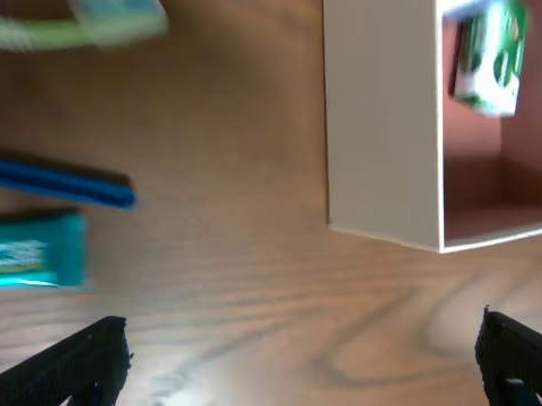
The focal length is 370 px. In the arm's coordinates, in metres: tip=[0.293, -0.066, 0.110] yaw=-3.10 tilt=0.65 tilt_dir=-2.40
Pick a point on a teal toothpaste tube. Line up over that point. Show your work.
Teal toothpaste tube: at (5, 254)
Spot straight below the gripper: (181, 252)
Offset right in the picture ≈ -0.077 m
Offset up in the picture ≈ 0.007 m
Picture right, in the arm's axes = (cos(yaw), sin(yaw)) = (cos(-3.10), sin(-3.10)) = (-0.999, -0.042)
Picture up, in the arm's axes = (-sin(yaw), cos(yaw)) = (0.042, -0.999)
Move = offset right × picture right + offset up × picture up = -0.077 × (-0.999, -0.042) + 0.007 × (0.042, -0.999) = (0.077, -0.004) m
Goal = tip + move = (0.293, -0.066) + (0.077, -0.004) = (0.370, -0.070) m
Length of the move = √(0.077² + (-0.004)²) = 0.077 m
Lined up before the move (within 0.02 m)? 0.077 ≥ 0.02, so no
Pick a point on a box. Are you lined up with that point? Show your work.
Box: at (384, 124)
Spot straight below the gripper: (181, 252)
Offset right in the picture ≈ 0.089 m
Offset up in the picture ≈ 0.069 m
Picture right, in the arm's axes = (cos(yaw), sin(yaw)) = (cos(-3.10), sin(-3.10)) = (-0.999, -0.042)
Picture up, in the arm's axes = (-sin(yaw), cos(yaw)) = (0.042, -0.999)
Move = offset right × picture right + offset up × picture up = 0.089 × (-0.999, -0.042) + 0.069 × (0.042, -0.999) = (-0.086, -0.073) m
Goal = tip + move = (0.293, -0.066) + (-0.086, -0.073) = (0.207, -0.139) m
Length of the move = √((-0.086)² + (-0.073)²) = 0.113 m
Lined up (within 0.02 m)? 0.113 ≥ 0.02, so no
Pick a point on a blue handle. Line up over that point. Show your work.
Blue handle: at (33, 178)
Spot straight below the gripper: (181, 252)
Offset right in the picture ≈ -0.066 m
Offset up in the picture ≈ 0.039 m
Picture right, in the arm's axes = (cos(yaw), sin(yaw)) = (cos(-3.10), sin(-3.10)) = (-0.999, -0.042)
Picture up, in the arm's axes = (-sin(yaw), cos(yaw)) = (0.042, -0.999)
Move = offset right × picture right + offset up × picture up = -0.066 × (-0.999, -0.042) + 0.039 × (0.042, -0.999) = (0.068, -0.036) m
Goal = tip + move = (0.293, -0.066) + (0.068, -0.036) = (0.361, -0.102) m
Length of the move = √(0.068² + (-0.036)²) = 0.077 m
Lined up before the move (within 0.02 m)? 0.077 ≥ 0.02, so no
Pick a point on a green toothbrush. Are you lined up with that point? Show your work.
Green toothbrush: at (55, 26)
Spot straight below the gripper: (181, 252)
Offset right in the picture ≈ -0.057 m
Offset up in the picture ≈ 0.108 m
Picture right, in the arm's axes = (cos(yaw), sin(yaw)) = (cos(-3.10), sin(-3.10)) = (-0.999, -0.042)
Picture up, in the arm's axes = (-sin(yaw), cos(yaw)) = (0.042, -0.999)
Move = offset right × picture right + offset up × picture up = -0.057 × (-0.999, -0.042) + 0.108 × (0.042, -0.999) = (0.061, -0.105) m
Goal = tip + move = (0.293, -0.066) + (0.061, -0.105) = (0.354, -0.171) m
Length of the move = √(0.061² + (-0.105)²) = 0.121 m
Lined up (within 0.02 m)? 0.121 ≥ 0.02, so no
